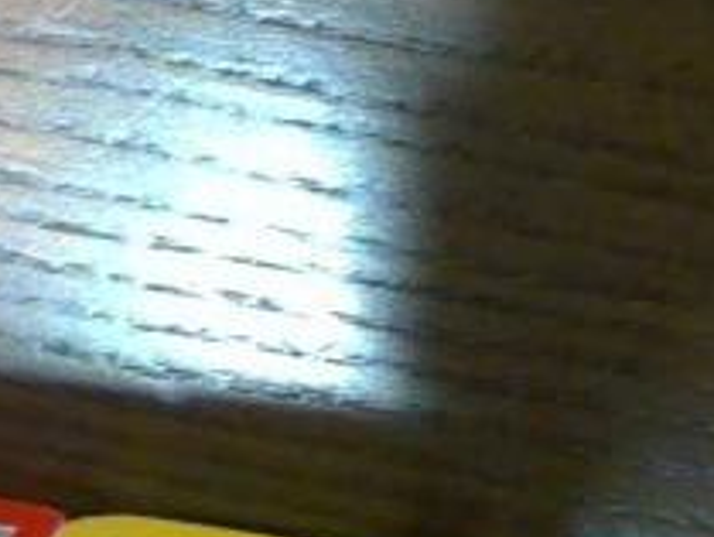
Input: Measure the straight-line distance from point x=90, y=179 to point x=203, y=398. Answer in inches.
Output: 0.8
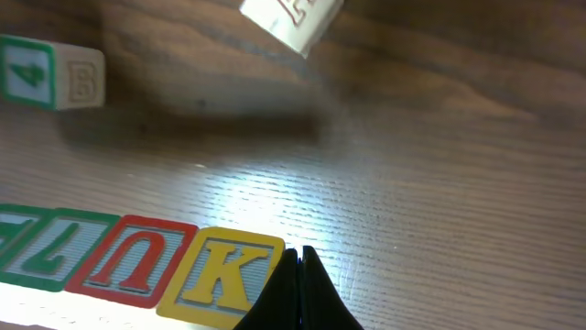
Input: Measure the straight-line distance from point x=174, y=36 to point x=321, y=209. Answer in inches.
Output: 4.7
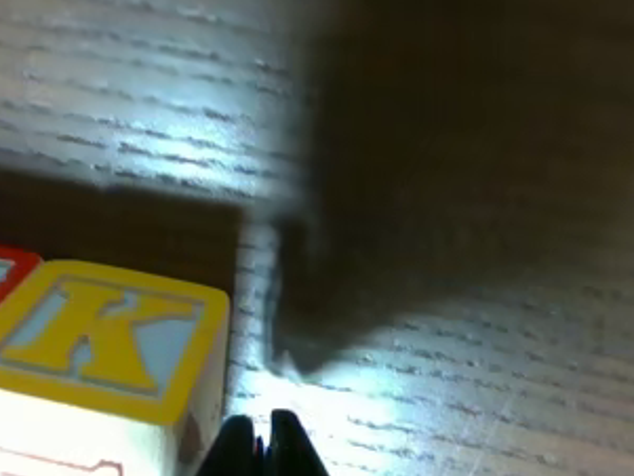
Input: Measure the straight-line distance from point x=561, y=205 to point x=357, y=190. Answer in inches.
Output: 1.0
